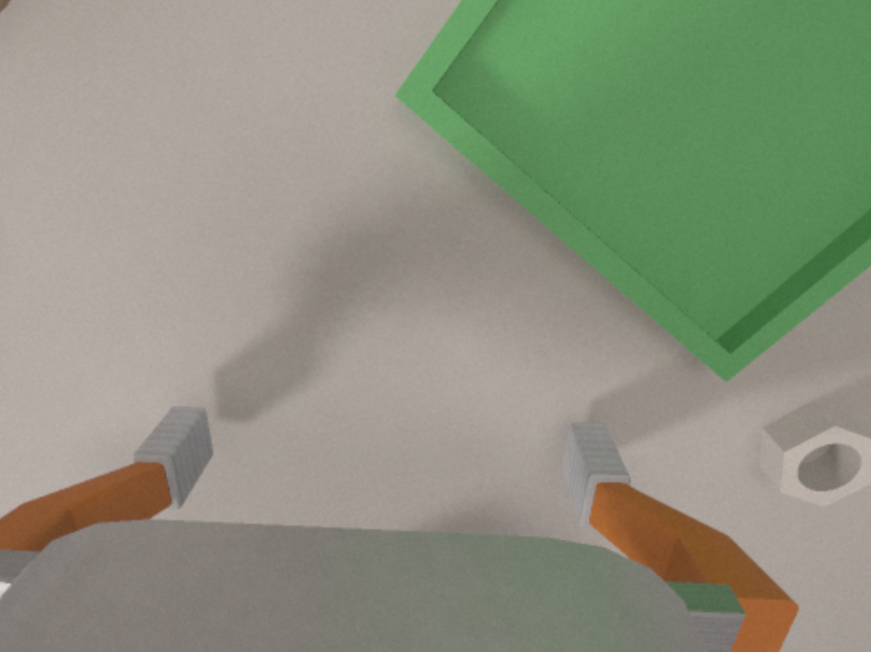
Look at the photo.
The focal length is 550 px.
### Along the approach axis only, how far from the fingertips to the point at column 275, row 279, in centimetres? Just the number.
0.7

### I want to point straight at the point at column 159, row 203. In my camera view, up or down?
up

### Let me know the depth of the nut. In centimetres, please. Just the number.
13.0

